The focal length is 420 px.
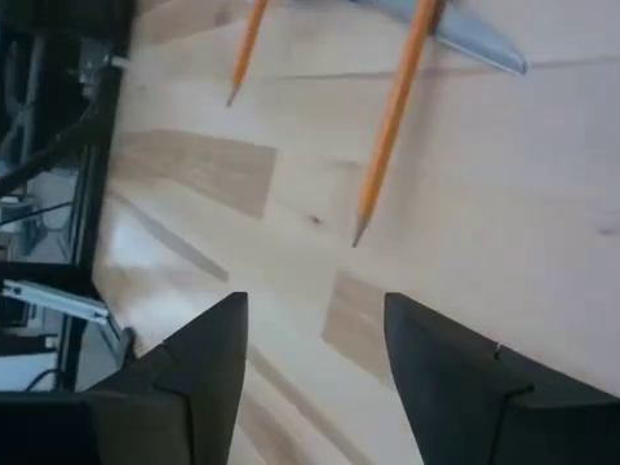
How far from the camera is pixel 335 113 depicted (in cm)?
22.2

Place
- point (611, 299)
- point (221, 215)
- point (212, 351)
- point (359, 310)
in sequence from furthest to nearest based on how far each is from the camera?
1. point (221, 215)
2. point (359, 310)
3. point (611, 299)
4. point (212, 351)

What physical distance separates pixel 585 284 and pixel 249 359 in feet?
0.62

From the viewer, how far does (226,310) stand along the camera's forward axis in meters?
0.09

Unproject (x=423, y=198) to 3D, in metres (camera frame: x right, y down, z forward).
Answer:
(0.046, -0.014, 0.178)

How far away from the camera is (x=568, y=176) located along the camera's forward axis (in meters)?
0.14

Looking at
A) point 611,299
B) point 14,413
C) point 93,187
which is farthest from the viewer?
point 93,187

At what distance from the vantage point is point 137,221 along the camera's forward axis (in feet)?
1.49

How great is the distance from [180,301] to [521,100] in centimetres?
29.1

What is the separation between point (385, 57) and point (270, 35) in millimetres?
110

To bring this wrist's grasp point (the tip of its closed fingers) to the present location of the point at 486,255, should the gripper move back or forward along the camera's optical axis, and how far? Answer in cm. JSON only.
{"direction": "forward", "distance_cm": 4.6}

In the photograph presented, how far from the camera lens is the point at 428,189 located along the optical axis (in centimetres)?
17.6

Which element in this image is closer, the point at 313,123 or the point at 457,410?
the point at 457,410

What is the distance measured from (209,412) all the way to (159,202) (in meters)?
0.37

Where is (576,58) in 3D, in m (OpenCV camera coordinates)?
(0.084, -0.055, 0.139)

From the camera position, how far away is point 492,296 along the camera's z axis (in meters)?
0.15

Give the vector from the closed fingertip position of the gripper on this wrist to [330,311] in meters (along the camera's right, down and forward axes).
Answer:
(0.008, 0.021, 0.104)

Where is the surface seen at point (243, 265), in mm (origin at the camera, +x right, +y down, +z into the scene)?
(-45, 22, 279)

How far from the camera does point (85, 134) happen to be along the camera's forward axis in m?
0.54

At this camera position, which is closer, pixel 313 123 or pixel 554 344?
pixel 554 344

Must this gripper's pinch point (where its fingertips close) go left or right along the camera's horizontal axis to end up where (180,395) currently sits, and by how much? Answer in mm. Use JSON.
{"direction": "left", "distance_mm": 20}

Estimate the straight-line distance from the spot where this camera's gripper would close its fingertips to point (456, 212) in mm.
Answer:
83

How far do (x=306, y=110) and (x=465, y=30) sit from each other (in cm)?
9.6

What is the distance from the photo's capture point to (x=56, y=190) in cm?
63.8

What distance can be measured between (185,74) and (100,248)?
30.8 cm

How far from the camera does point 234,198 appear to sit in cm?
29.5

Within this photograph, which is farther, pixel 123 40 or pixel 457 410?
pixel 123 40
